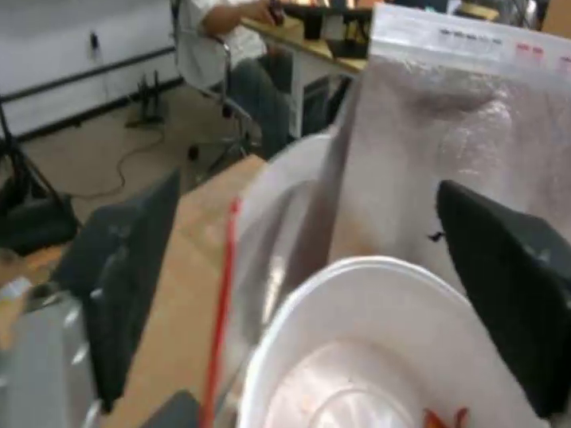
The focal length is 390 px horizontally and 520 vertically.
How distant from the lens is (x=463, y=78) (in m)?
0.34

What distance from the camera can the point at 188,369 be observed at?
1.606 feet

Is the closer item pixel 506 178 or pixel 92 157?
pixel 506 178

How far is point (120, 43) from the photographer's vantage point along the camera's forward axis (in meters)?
2.83

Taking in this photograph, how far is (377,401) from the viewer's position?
0.34 metres

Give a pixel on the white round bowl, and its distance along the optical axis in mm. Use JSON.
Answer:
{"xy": [365, 373], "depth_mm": 348}

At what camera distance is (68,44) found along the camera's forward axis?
2.56 m

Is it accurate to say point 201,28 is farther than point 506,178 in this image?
Yes

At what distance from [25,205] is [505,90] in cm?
219.4

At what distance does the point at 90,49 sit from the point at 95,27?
0.12 m

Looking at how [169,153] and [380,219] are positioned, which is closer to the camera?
[380,219]

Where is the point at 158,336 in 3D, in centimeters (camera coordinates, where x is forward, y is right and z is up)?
(52.3, -17.2, -12.4)

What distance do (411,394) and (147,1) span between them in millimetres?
3097

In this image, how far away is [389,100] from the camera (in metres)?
0.36

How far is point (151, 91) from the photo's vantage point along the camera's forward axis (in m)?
3.04

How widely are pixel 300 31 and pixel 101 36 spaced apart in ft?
6.08

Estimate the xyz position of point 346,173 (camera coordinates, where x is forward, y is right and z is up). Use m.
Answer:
(0.394, 0.061, 0.031)

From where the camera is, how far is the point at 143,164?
247.5cm
